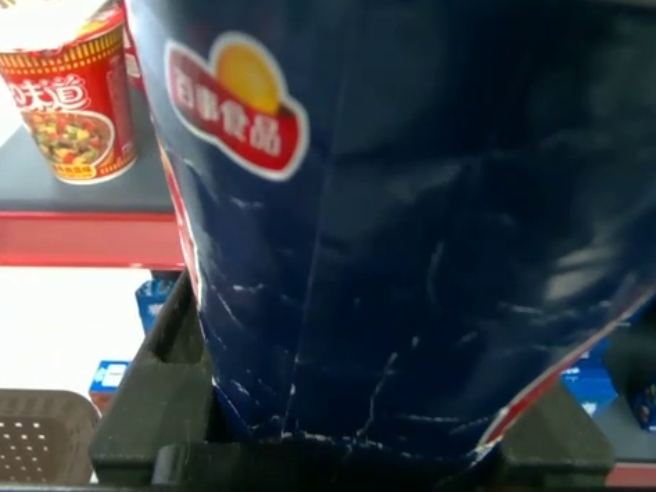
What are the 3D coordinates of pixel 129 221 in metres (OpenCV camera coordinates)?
(-0.131, -0.017, 0.297)

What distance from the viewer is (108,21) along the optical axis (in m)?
0.269

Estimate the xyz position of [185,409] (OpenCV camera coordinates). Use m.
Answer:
(-0.022, 0.026, 0.070)

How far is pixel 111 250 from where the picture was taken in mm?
305

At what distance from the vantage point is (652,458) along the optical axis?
631 mm

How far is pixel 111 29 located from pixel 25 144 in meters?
0.152

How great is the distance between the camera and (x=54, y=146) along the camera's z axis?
292 mm

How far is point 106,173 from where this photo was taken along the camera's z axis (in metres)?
0.315

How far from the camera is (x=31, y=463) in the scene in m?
0.271

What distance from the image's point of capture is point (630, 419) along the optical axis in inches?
25.91

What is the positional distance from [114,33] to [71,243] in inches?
5.45

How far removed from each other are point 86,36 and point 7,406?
0.219 m

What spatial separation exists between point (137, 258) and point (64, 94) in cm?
11.2

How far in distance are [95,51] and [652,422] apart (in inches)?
29.91

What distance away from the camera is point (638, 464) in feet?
2.045

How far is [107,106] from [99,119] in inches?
0.41

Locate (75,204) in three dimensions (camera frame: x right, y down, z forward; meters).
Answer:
(-0.169, -0.028, 0.298)

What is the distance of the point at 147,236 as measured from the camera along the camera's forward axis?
30.1cm
